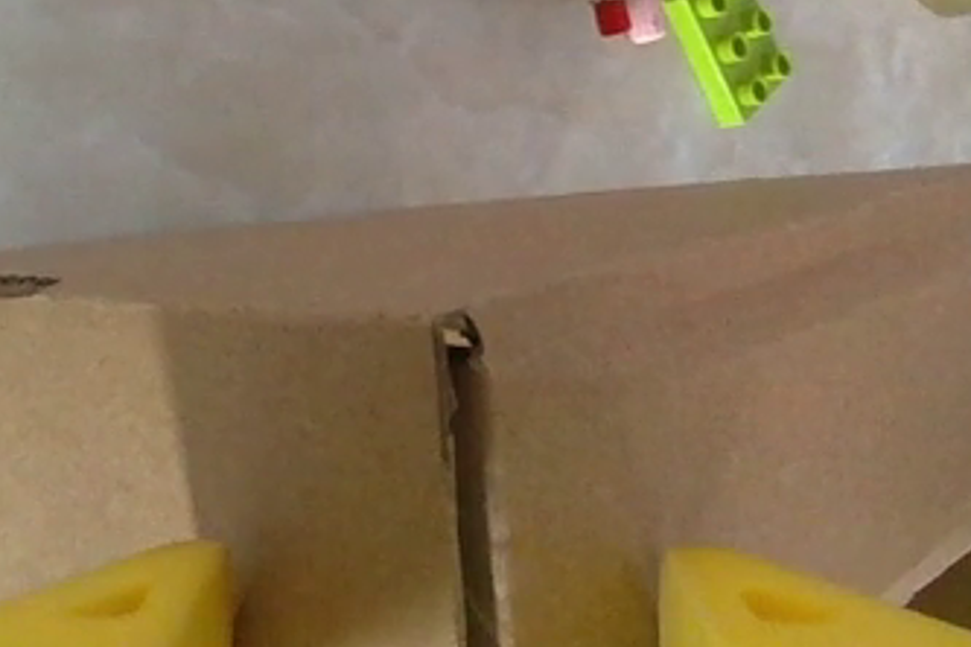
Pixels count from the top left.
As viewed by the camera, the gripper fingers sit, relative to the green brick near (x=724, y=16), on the left.
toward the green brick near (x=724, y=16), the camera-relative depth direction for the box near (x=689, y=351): farther
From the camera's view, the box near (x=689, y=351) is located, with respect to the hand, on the right.
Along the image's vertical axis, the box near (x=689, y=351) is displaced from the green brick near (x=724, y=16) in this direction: down.
